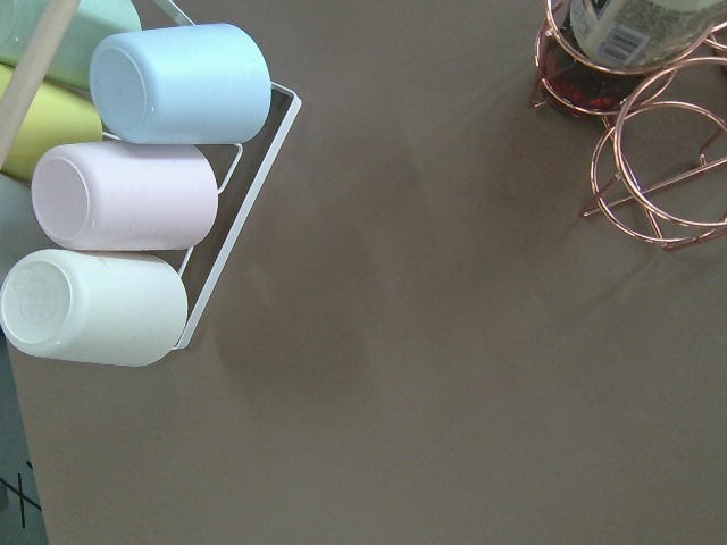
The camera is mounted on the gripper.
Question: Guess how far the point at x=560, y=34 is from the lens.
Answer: about 277 millimetres

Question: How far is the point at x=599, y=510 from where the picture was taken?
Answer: about 363 millimetres

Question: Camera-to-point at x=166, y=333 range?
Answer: about 331 millimetres

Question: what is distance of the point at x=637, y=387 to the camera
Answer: about 363 millimetres

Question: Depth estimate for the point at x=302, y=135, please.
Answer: about 429 millimetres

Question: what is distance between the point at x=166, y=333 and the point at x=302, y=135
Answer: about 194 millimetres

